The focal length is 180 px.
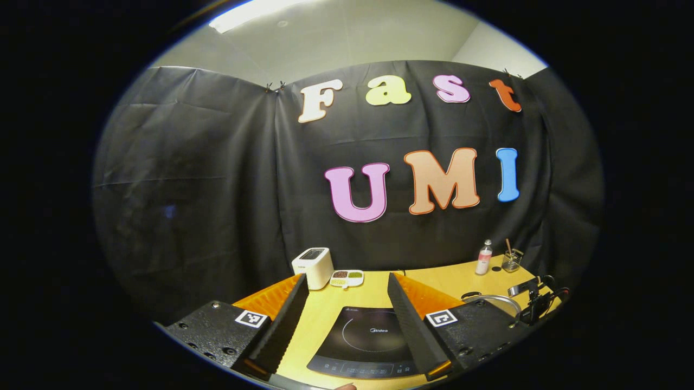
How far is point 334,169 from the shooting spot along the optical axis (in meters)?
0.814

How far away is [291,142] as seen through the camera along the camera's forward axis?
2.890 ft

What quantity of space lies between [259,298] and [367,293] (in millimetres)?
644

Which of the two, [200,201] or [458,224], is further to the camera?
[458,224]

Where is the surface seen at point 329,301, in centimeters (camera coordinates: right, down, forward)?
(-6.7, 45.8, 56.4)

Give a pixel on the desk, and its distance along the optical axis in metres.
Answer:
(325, 319), 0.448 metres

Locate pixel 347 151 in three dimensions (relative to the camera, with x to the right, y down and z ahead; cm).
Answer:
(0.4, -25.2, 79.5)

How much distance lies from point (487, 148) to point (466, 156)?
0.164m

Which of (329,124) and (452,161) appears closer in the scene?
(452,161)

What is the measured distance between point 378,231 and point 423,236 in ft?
0.720

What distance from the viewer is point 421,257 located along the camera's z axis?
76.2 centimetres

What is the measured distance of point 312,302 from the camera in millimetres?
553

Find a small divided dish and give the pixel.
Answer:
(347,278)

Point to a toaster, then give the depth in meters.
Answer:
(313, 267), 0.627 meters

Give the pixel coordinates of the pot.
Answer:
(490, 300)

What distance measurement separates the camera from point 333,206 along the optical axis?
0.835 meters

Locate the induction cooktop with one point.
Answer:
[368,341]

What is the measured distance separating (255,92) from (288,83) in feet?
1.010

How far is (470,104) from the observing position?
611 millimetres

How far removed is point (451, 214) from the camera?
712 mm

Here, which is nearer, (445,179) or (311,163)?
(445,179)

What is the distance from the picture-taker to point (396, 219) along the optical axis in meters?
0.767
